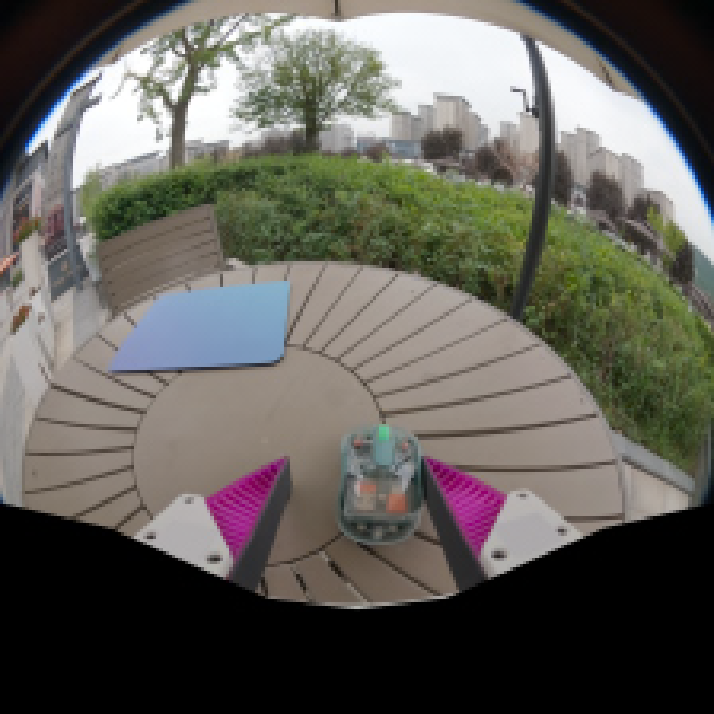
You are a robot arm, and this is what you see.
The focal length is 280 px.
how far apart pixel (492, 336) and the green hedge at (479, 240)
approx. 48.0 inches
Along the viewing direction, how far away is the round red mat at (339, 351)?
not in frame
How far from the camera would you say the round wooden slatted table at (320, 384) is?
approx. 11.0 inches
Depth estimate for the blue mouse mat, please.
approx. 13.5 inches
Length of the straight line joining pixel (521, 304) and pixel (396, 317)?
approx. 23.0 inches
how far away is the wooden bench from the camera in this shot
approx. 28.6 inches
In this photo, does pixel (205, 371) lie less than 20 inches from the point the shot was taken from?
yes
